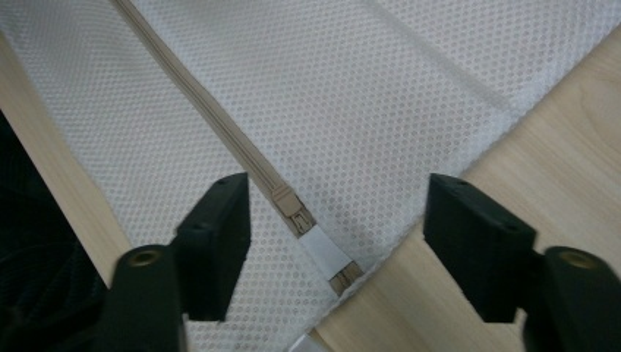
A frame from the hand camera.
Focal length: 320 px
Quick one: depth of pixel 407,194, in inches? 6.3
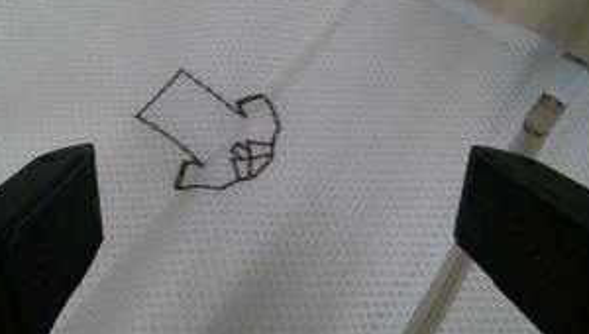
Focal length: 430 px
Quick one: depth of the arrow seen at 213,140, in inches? 7.8
